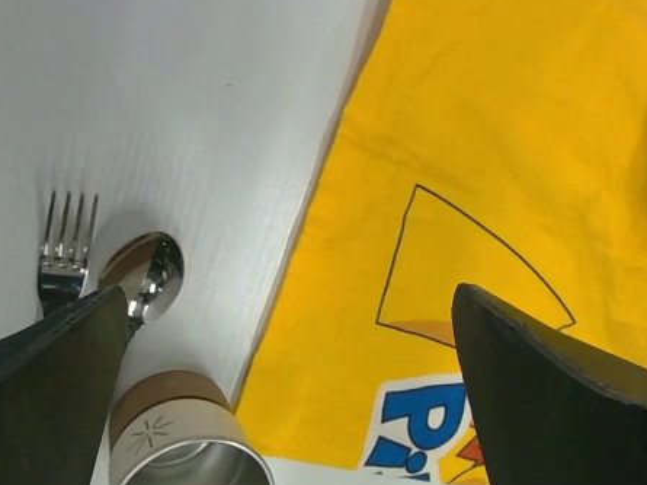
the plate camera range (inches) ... not in the image
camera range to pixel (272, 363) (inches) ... 13
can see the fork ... yes
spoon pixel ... (143, 273)
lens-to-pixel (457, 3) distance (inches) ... 13
